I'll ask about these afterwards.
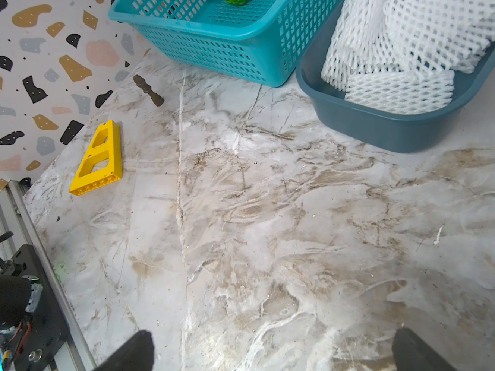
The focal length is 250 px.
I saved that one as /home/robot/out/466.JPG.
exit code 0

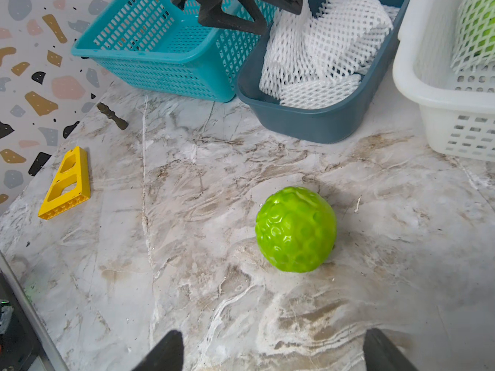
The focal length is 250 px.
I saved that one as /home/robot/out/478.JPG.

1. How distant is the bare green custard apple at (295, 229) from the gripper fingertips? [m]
0.111
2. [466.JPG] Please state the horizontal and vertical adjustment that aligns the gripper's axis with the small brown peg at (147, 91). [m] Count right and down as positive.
-0.214, -0.053
